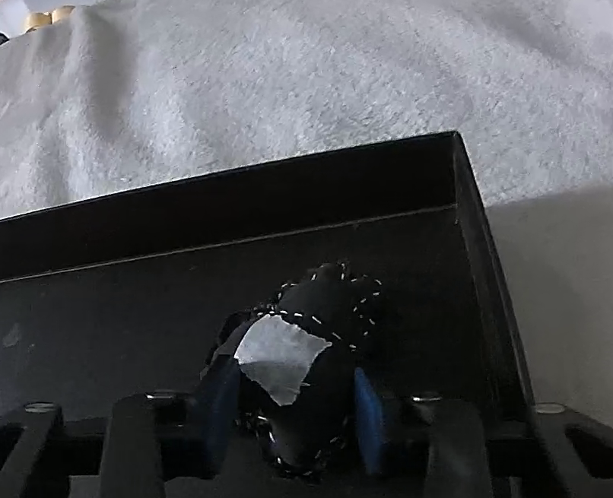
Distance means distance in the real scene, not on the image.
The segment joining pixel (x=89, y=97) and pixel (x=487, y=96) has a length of 25 centimeters.
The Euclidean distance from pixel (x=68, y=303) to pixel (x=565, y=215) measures 19 centimeters.
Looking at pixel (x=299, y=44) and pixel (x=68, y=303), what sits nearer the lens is pixel (x=68, y=303).
